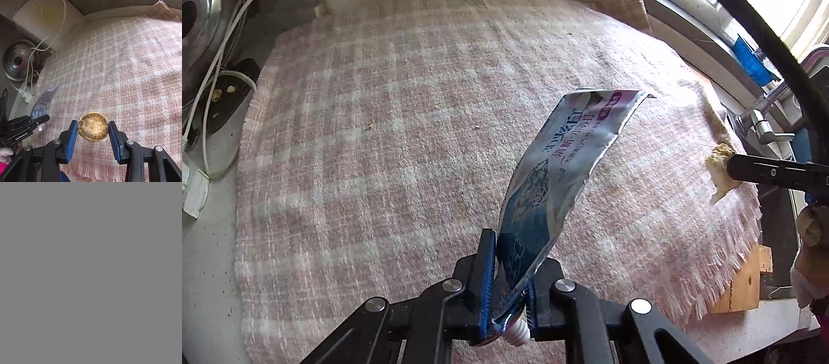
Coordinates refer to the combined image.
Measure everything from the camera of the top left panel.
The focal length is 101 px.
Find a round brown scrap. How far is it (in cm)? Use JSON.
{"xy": [93, 128], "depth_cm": 11.7}
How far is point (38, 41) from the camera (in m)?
0.449
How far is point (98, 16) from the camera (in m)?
0.400
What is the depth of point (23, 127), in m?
0.188
